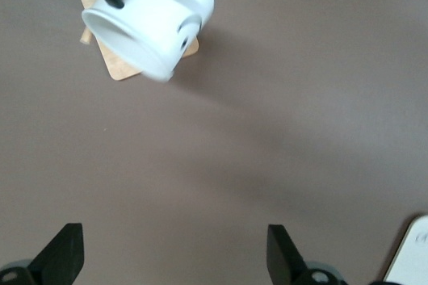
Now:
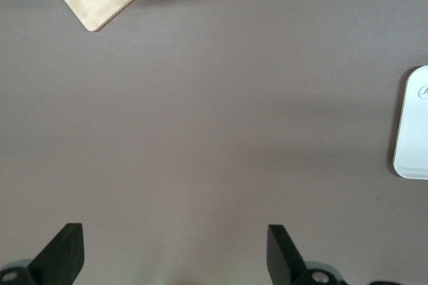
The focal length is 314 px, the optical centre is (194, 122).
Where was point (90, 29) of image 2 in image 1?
[114, 77]
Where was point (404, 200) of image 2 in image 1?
out of view
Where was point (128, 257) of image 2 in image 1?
out of view
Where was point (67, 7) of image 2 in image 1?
[95, 44]
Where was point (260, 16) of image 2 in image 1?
[296, 121]
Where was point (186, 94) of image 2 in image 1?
[196, 176]
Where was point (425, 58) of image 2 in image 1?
out of view
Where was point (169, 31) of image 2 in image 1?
[200, 106]
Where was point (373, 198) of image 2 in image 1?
out of view
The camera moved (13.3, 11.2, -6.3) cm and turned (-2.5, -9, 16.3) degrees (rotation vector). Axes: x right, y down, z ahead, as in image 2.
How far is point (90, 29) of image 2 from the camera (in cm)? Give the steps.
Same point in image 1: (114, 77)
Lens distortion: small
Without the rotation = (114, 77) rotated by (2.5, 9, -16.3) degrees = (153, 82)
Disparity in x = 153 - 90 = 63 px
Pixels from centre = 153 - 194 = -41 px
Depth = (focal length * move right - pixels from centre * move ahead) / disparity = (314 * 13.3 - (-41) * (-6.3)) / 63 = (4176.2 - 258.3) / 63 = 3917.9 / 63 = 62.2 cm
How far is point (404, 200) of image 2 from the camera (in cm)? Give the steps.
Same point in image 1: out of view, so can't triangulate
Depth by eye ≈ 63.3 cm
